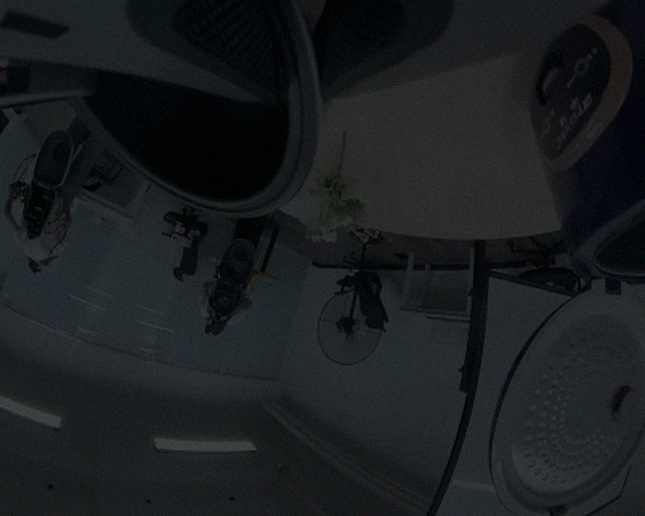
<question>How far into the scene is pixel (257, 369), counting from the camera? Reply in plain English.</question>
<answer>As far as I can tell, pixel (257, 369) is 3.97 metres from the camera.</answer>
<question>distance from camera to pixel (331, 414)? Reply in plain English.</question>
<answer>The depth of pixel (331, 414) is 3.43 metres.</answer>
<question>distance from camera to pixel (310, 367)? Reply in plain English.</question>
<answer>Pixel (310, 367) appears at a camera distance of 3.96 metres.</answer>
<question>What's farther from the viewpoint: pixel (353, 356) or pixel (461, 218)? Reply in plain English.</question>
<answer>In this photo, of pixel (353, 356) and pixel (461, 218), the more distant one is pixel (353, 356).</answer>
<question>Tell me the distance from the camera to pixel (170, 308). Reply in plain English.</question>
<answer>Pixel (170, 308) appears at a camera distance of 3.06 metres.</answer>
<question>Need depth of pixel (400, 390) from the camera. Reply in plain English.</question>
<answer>Seen from the camera, pixel (400, 390) lies at a depth of 2.94 metres.</answer>
